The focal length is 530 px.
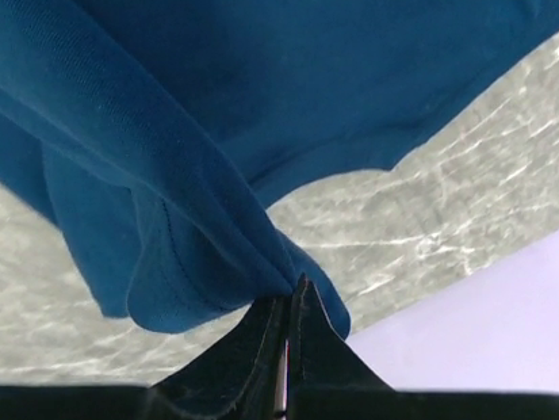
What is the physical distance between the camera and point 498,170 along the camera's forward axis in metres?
0.373

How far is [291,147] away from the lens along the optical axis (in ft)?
0.953

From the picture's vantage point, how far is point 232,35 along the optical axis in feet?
0.766

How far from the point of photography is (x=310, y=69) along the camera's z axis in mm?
259

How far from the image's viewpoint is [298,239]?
35.4 centimetres

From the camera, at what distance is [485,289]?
1.551 ft

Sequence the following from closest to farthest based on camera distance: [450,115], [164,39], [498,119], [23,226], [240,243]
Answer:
[240,243], [164,39], [23,226], [450,115], [498,119]

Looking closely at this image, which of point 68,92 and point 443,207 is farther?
point 443,207

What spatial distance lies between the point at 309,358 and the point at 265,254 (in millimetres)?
68

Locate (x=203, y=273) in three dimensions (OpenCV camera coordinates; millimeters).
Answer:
(-23, 19, 162)

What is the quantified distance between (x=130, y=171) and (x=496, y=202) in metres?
0.316

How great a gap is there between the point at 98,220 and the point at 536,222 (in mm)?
357

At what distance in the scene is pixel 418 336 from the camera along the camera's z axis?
467 mm

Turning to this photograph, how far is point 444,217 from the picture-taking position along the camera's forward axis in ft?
1.283

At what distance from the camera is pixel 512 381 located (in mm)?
421

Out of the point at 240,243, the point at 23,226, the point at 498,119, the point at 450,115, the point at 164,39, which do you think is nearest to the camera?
the point at 240,243

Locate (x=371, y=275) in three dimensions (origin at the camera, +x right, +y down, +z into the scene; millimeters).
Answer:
(73, 52, 416)

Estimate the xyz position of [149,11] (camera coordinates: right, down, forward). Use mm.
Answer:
(-51, -78, 214)

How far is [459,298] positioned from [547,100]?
0.674ft

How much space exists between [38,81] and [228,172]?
0.216 feet

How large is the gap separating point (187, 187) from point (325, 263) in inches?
9.33

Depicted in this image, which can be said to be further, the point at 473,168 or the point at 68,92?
the point at 473,168
